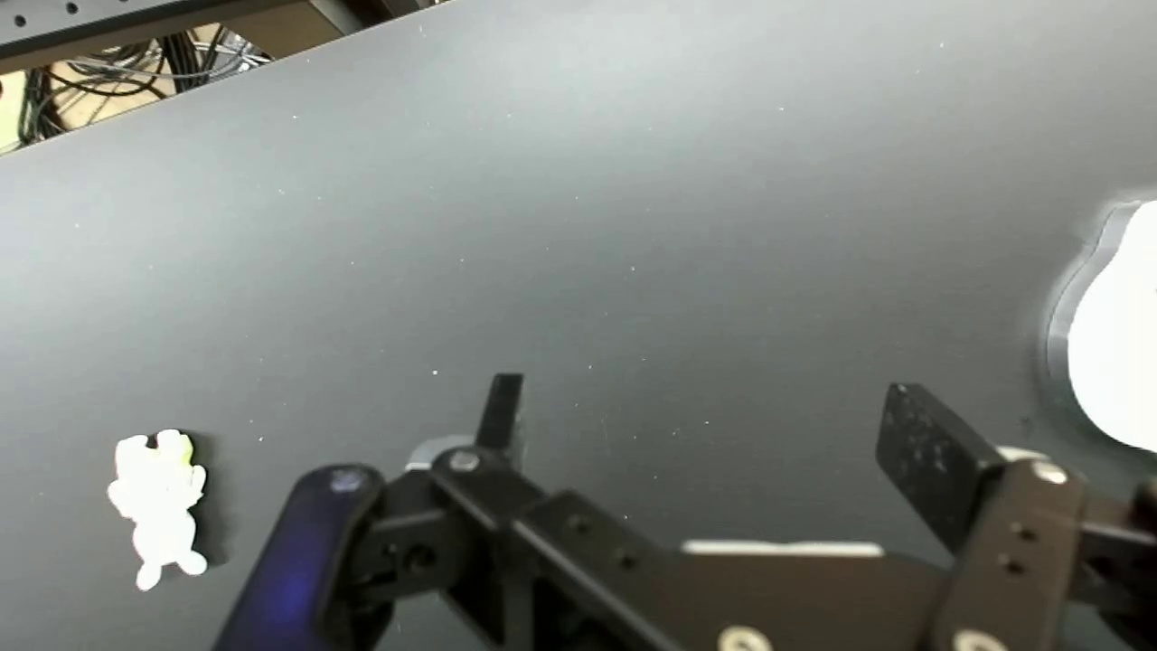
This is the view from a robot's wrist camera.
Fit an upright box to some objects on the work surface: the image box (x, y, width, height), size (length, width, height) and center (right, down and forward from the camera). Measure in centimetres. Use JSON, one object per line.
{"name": "white toy figurine", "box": [108, 429, 99, 162], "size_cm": [9.6, 4.8, 2.6], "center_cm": [-26.4, 11.5, 42.4]}

